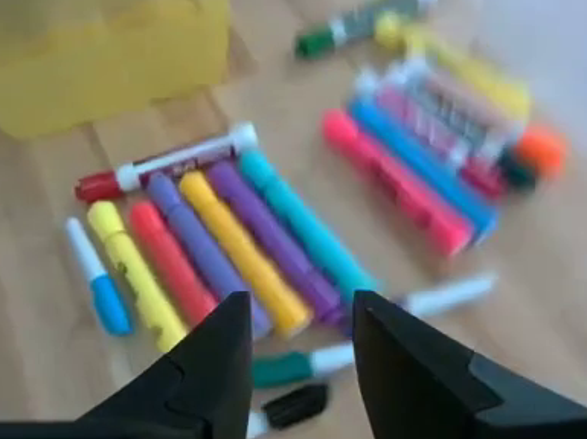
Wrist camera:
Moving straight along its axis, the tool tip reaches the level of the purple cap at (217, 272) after 15.7 cm.
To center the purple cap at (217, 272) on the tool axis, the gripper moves 3.8 cm left and 6.0 cm down.
